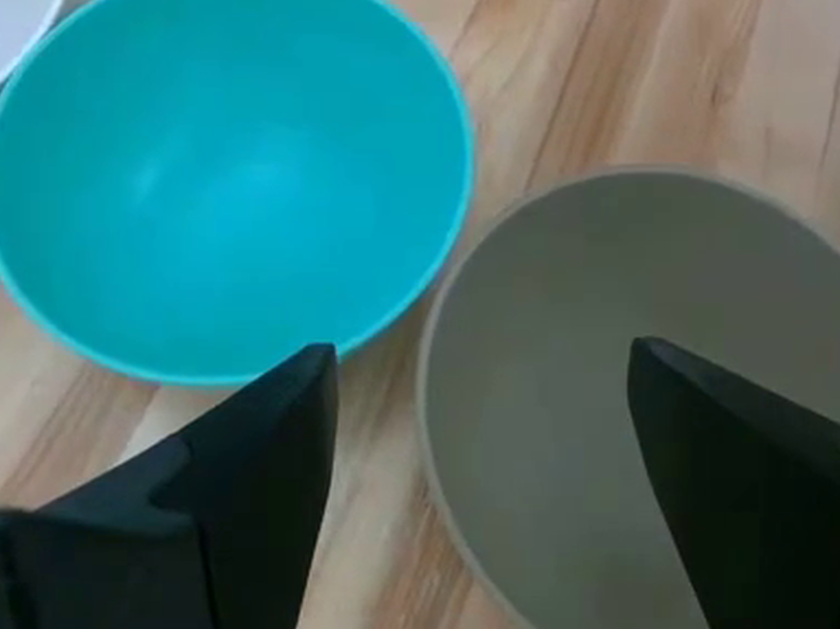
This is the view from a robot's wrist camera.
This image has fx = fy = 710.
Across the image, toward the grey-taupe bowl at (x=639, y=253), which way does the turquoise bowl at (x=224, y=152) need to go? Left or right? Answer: Right.
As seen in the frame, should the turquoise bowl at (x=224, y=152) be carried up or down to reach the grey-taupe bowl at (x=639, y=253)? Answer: Down.
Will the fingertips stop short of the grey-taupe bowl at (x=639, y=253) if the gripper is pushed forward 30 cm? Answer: No.
